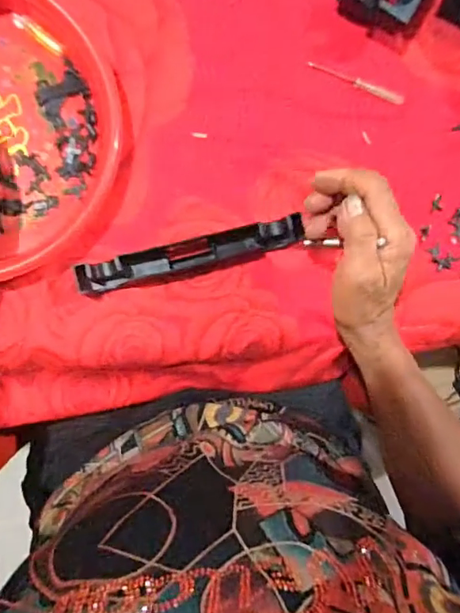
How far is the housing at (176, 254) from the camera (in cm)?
42.5
